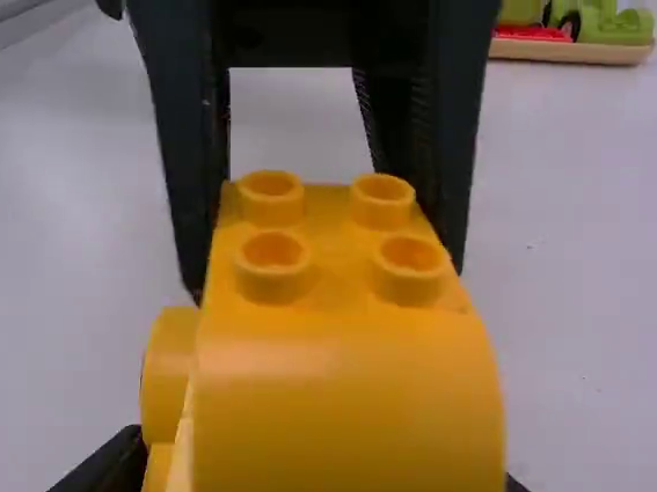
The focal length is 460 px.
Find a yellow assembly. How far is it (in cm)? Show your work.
Pixel: (344, 406)
Opposite edges: (191, 362), (496, 362)
Apparent size = 496 - 191 = 305 px
Real size ≈ 3.1 cm
Depth = focal length · real size / apparent size = 460 · 3.1 / 305 = 4.7 cm
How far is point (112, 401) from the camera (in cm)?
11.7
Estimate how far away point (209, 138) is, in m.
0.07
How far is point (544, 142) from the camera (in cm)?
23.3
